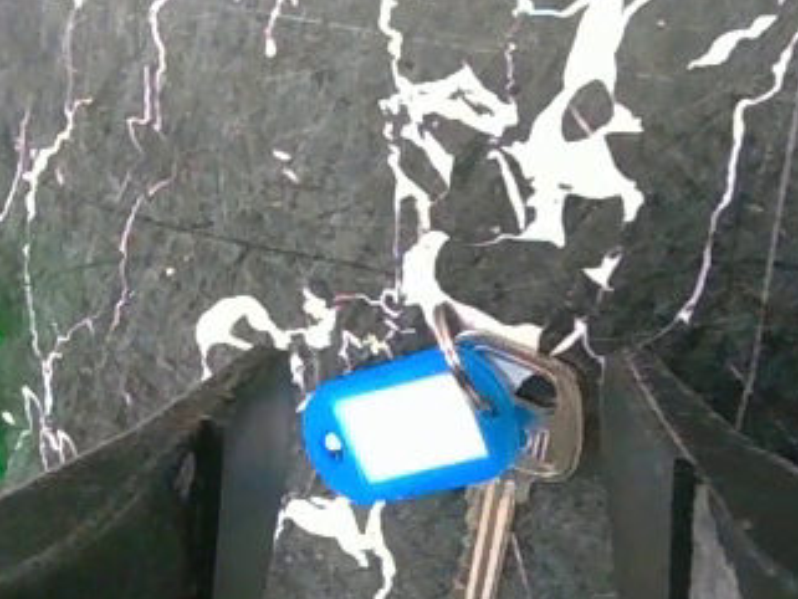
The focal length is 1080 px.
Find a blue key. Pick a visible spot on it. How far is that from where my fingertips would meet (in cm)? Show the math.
Where the fingertips would meet: pixel (439, 370), depth: about 14.9 cm
Blue key: pixel (403, 441), depth: about 15.9 cm
Ahead = object depth - fingertip depth = 15.9 - 14.9 = 1.0 cm
Right of the fingertips: about -0.6 cm
Down from the fingertips: about 1.2 cm
Distance = sqrt(ahead^2 + right^2 + down^2) = sqrt(1.0^2 + (-0.6)^2 + 1.2^2) = 1.7 cm
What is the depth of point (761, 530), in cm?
8.1
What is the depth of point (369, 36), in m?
0.165
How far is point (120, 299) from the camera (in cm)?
21.2
